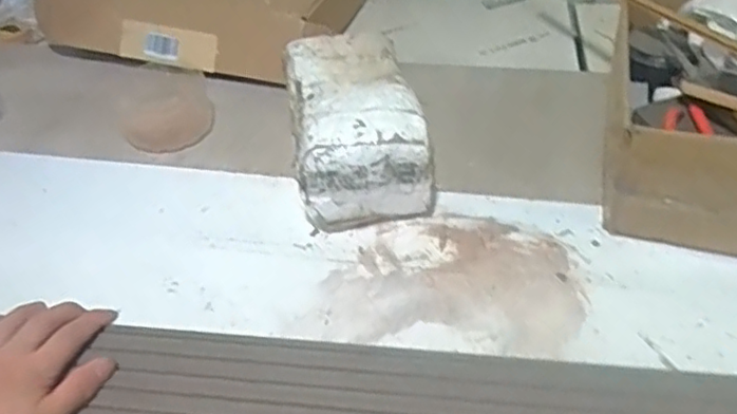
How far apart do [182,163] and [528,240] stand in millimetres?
393

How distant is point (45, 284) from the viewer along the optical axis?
62.3 centimetres

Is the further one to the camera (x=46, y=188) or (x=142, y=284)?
(x=46, y=188)

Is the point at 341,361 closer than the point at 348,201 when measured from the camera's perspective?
Yes

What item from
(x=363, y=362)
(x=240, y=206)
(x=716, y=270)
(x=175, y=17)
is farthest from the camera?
(x=175, y=17)

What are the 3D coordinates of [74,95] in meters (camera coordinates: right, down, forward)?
(-0.412, -0.156, 0.929)

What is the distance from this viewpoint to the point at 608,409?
0.414m

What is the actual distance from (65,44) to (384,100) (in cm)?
67.0

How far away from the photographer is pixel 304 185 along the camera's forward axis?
606 millimetres

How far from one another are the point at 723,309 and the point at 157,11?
3.016 feet

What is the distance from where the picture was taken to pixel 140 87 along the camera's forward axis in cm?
87.4

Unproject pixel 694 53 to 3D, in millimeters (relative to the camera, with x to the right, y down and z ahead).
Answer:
(349, -165, 710)

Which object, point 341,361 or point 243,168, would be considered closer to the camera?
point 341,361

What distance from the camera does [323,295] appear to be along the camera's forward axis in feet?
1.927

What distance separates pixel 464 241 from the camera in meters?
0.636

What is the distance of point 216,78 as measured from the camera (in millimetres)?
864

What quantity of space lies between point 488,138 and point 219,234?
322 millimetres

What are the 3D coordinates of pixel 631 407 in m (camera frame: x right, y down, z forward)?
(0.164, 0.125, 0.413)

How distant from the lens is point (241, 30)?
1.133 m

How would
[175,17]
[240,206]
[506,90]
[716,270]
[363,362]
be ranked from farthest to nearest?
[175,17] > [506,90] > [240,206] > [716,270] > [363,362]

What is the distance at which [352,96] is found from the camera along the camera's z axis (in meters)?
0.634

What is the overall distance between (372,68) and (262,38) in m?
0.534

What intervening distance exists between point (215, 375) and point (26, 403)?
0.114 m
